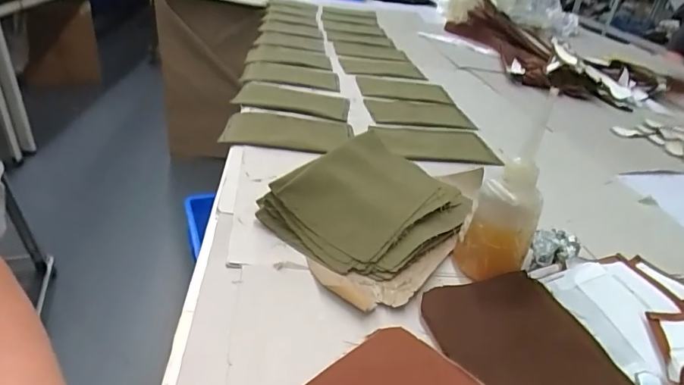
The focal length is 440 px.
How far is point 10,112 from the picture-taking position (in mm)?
1834

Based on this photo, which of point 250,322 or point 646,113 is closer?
point 250,322

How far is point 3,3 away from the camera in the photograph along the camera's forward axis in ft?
6.281

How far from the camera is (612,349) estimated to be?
35.4 cm

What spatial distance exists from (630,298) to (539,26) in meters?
1.165

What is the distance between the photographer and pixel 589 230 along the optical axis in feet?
1.829

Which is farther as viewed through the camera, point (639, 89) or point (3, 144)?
point (3, 144)

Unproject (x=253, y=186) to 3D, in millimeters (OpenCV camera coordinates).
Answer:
(-102, -7, 512)

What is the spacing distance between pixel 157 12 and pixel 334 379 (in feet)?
6.618

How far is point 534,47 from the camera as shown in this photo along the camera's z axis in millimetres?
1107

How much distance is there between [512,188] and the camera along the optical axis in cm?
39.1

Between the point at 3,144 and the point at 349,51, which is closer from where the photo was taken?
the point at 349,51

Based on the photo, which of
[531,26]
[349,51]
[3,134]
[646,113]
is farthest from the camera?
[3,134]

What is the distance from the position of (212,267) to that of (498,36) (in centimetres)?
109.7

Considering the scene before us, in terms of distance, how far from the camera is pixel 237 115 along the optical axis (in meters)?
0.692

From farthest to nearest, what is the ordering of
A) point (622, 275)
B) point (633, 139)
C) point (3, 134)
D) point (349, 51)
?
point (3, 134) → point (349, 51) → point (633, 139) → point (622, 275)

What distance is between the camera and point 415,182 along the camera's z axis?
54.1 cm

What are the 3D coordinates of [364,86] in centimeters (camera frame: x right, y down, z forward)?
(4.6, -21.9, 92.1)

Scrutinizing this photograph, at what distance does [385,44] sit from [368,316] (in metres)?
0.993

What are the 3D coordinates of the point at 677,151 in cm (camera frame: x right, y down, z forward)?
(55.4, -6.7, 73.4)

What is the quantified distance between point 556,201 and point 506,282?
7.61 inches

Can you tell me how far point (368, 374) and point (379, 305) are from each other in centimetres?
7.0

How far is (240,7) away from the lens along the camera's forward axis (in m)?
1.324
